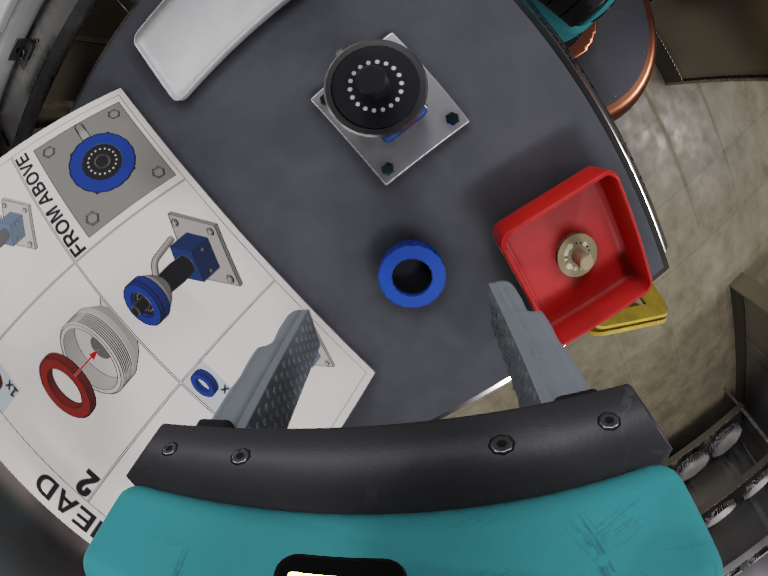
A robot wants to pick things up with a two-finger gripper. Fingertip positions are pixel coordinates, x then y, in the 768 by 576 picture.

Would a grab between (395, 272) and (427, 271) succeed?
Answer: No

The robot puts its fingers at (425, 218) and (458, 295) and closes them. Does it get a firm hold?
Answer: No

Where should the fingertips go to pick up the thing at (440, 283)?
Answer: [[368, 271], [455, 271]]

